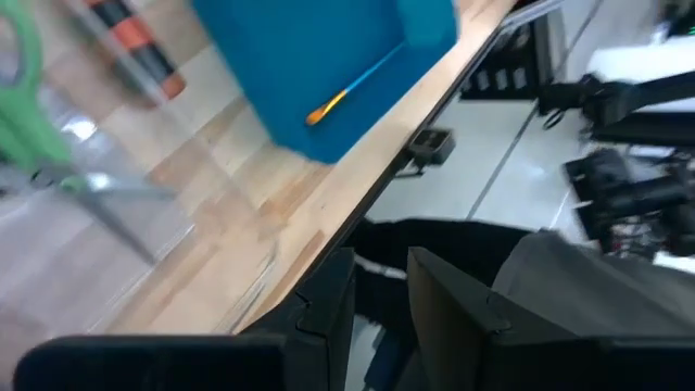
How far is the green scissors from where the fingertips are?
About 21.1 cm straight-line.
